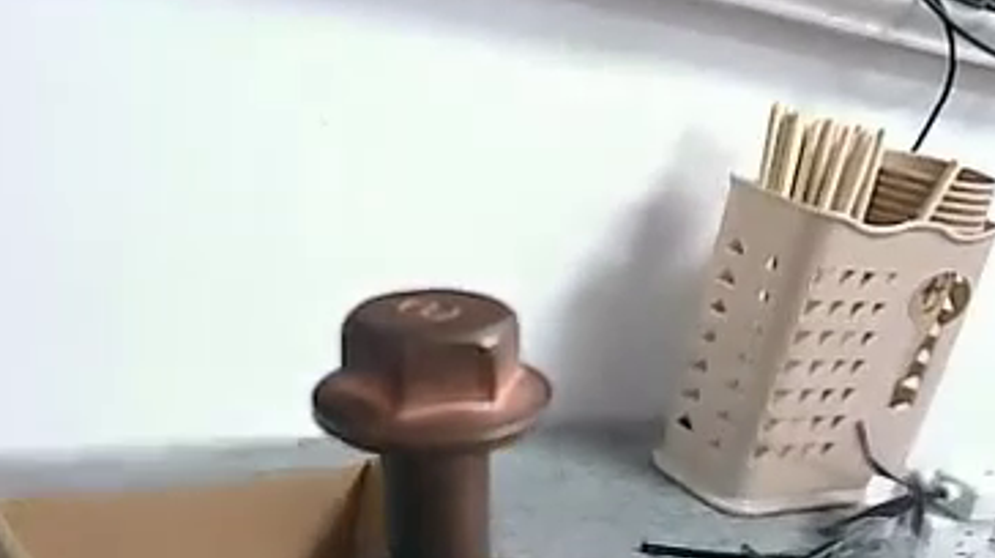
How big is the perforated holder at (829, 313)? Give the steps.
Actual size ~ 16.0 cm
Edges: (780, 511), (859, 226)
Size in the image = sqrt((859 - 780)**2 + (511 - 226)**2) = 296 px
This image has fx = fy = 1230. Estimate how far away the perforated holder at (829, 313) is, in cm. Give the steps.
Depth = focal length * actual size / size in the image = 1230 * 16.0 / 296 = 66.5 cm
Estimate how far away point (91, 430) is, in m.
0.54
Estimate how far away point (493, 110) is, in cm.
58.7
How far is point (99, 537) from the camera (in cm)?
40.9
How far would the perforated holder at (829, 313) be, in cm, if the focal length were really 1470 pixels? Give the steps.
Depth = focal length * actual size / size in the image = 1470 * 16.0 / 296 = 79.5 cm
